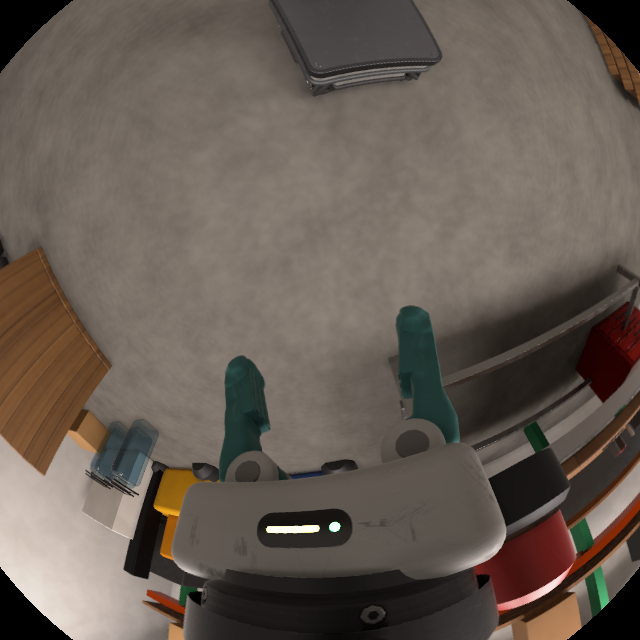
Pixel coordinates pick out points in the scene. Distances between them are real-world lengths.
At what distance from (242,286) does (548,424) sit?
3.891m

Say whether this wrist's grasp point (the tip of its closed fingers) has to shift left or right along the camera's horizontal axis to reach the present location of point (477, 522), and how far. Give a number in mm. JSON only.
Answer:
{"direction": "right", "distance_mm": 23}

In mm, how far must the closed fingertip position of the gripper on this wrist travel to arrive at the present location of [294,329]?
965

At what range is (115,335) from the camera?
107.4cm

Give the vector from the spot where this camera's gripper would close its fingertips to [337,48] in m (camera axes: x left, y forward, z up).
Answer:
(-0.042, 0.219, 0.711)

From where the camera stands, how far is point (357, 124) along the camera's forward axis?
0.646 meters

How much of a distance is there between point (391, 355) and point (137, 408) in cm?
186.6

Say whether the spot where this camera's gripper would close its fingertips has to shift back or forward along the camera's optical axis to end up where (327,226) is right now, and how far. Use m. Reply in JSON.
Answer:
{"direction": "forward", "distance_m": 0.726}

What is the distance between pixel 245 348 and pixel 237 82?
1147 mm

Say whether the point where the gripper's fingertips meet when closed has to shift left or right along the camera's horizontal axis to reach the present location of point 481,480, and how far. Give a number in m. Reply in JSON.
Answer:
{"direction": "right", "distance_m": 0.027}

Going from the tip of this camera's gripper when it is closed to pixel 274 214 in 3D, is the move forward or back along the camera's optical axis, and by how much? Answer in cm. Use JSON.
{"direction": "forward", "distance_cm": 69.4}

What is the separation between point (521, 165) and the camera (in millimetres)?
663

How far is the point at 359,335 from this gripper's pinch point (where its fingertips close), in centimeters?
100.4

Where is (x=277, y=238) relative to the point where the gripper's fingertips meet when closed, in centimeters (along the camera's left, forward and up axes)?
(16.1, 74.3, 31.9)

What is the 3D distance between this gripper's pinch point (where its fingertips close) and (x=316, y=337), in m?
0.987

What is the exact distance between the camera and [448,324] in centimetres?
109.3

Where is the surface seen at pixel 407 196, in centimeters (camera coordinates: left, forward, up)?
(-32.5, 78.6, 45.9)

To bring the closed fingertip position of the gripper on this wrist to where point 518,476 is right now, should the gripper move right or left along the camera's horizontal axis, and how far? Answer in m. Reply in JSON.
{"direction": "right", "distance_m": 0.071}

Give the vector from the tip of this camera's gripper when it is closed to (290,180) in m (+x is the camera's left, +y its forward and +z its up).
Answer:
(0.106, 0.631, 0.503)

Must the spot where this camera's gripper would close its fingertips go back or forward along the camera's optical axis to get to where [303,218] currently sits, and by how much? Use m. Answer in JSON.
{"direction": "forward", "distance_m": 0.707}
